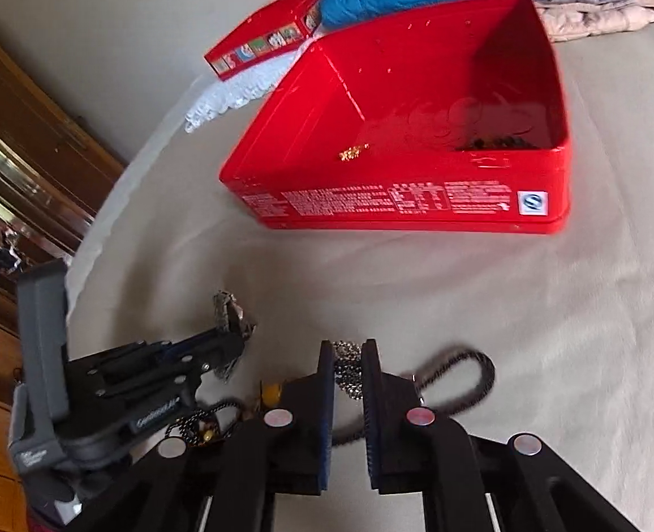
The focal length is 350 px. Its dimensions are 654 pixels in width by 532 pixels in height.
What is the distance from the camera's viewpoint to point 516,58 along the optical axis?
260 mm

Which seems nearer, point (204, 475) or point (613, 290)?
point (204, 475)

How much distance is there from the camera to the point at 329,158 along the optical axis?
31.4 centimetres

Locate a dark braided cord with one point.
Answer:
(488, 374)

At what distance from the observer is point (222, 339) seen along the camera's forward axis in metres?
0.230

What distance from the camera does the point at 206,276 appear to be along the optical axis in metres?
0.316

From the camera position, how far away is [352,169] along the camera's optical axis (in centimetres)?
19.2

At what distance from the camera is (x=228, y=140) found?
45.8 cm

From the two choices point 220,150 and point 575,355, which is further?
point 220,150

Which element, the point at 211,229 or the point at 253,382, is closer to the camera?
the point at 253,382

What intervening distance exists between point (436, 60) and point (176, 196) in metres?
0.381

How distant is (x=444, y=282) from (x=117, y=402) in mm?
196

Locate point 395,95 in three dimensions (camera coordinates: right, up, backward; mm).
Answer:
(68, 174, -321)

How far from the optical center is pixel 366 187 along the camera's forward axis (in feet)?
0.664

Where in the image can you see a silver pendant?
(348, 374)

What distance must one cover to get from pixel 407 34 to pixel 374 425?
0.369 m

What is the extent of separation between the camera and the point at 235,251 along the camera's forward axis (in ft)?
1.024

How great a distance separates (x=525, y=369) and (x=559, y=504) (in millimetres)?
121

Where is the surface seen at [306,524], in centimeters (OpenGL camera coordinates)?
(-1.4, -14.8, -16.0)
